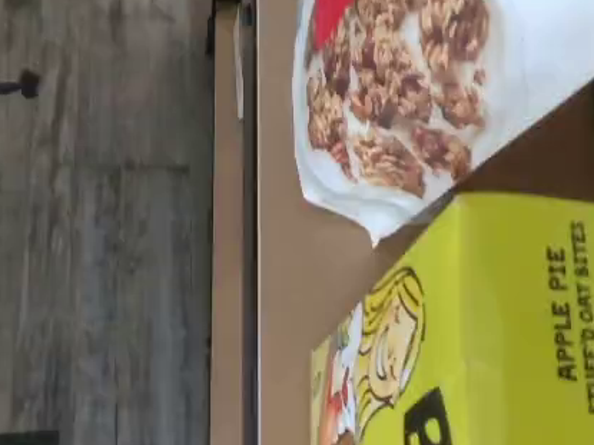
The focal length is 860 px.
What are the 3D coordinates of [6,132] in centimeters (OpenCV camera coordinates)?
(-37.6, -11.5, 113.4)

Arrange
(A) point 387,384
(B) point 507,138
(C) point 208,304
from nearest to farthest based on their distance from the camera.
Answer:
(A) point 387,384 → (B) point 507,138 → (C) point 208,304

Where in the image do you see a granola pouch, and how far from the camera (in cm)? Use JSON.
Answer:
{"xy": [432, 53], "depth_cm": 25.2}

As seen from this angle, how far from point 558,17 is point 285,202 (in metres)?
0.16

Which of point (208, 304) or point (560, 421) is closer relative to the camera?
point (560, 421)

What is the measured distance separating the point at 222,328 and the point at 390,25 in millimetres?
762

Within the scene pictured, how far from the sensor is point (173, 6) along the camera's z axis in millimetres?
1241

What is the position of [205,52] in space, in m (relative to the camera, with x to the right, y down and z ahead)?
(-0.127, -0.235, 1.220)

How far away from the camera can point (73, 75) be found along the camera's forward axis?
3.867ft

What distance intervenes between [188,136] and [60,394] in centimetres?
37.6

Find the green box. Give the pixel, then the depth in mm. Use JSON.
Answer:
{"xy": [521, 408], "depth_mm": 167}

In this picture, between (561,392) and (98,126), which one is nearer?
(561,392)

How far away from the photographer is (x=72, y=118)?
1154 mm

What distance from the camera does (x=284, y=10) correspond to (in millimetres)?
381

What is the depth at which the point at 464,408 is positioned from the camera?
0.17 meters

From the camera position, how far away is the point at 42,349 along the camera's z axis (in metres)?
1.03

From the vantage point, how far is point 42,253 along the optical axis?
1.08 metres

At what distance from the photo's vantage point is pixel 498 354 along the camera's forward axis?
0.563 feet

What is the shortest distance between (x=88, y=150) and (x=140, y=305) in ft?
0.73
